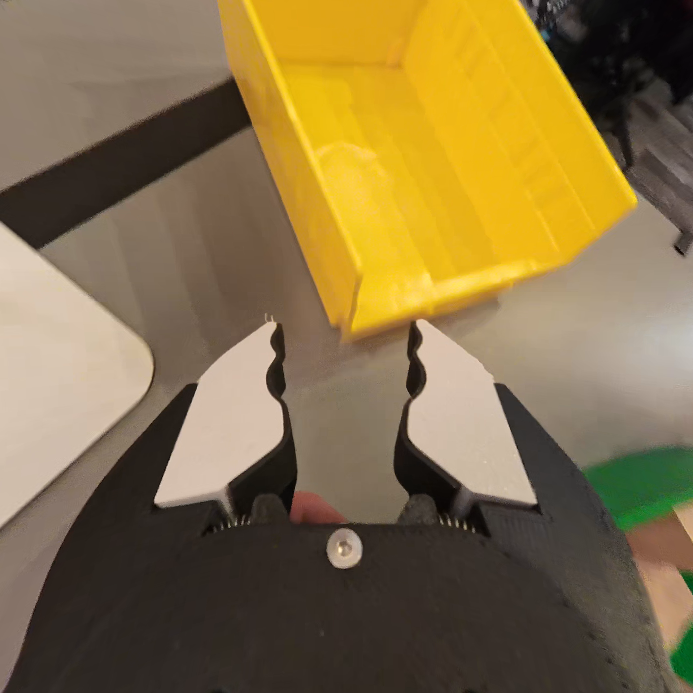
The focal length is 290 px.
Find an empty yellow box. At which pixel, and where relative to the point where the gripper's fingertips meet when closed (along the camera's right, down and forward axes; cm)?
(431, 161), offset (8.6, -17.8, 15.2)

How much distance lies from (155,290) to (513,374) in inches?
11.54

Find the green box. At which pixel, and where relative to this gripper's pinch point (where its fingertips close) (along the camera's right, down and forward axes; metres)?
(645, 487), offset (0.182, 0.097, 0.035)

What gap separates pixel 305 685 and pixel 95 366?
0.676ft

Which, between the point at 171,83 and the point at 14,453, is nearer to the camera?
the point at 14,453

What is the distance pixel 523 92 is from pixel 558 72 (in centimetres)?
2.5

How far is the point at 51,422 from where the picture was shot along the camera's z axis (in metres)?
0.17

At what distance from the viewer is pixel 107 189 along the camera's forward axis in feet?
0.69

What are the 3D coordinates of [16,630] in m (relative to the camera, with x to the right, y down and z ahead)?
(-0.164, 0.140, 0.144)

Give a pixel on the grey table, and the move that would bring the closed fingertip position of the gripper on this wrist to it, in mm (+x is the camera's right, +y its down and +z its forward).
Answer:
[187,300], offset (-112, -22, 61)

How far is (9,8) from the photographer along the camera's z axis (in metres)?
0.23

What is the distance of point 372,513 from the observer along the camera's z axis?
0.20m

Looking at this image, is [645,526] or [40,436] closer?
[40,436]

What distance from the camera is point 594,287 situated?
0.31 m

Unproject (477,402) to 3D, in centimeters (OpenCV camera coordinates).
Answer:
(3.7, 1.6, 8.3)

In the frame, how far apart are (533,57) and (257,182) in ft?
0.75

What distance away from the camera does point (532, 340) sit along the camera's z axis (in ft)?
0.90

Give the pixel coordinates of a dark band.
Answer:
[123, 165]

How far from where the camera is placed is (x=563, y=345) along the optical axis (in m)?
0.28

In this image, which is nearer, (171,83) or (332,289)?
(332,289)

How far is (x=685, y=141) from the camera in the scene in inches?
77.12
